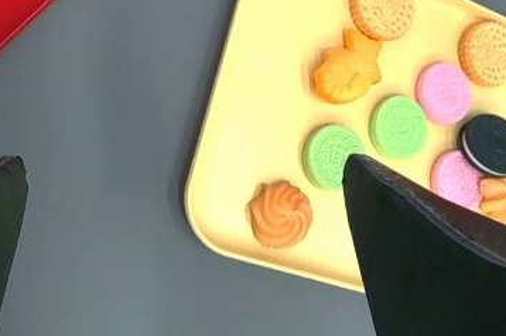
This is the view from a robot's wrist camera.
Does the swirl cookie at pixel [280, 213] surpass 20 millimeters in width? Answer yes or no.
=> yes
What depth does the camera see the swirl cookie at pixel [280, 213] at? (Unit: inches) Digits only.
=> 13.3
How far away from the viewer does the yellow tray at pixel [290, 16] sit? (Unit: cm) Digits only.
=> 36.6
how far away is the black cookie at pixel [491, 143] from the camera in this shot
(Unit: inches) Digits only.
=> 15.0
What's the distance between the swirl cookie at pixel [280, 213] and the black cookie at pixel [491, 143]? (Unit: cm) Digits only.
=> 16.7
